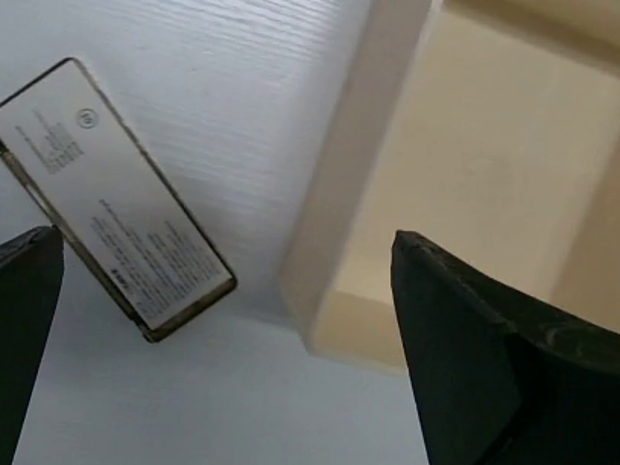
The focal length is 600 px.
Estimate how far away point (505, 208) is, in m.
0.30
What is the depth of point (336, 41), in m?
0.28
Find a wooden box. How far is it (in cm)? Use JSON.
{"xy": [356, 186], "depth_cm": 22.6}
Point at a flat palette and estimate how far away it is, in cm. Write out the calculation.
Pixel: (105, 204)
Edge pixels: (24, 87), (189, 320)
Apparent size = sqrt((189 - 24)**2 + (320 - 87)**2) = 286 px
True size ~ 12.7 cm
Distance = focal length * true size / apparent size = 600 * 12.7 / 286 = 26.6 cm
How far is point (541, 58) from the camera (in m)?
0.29
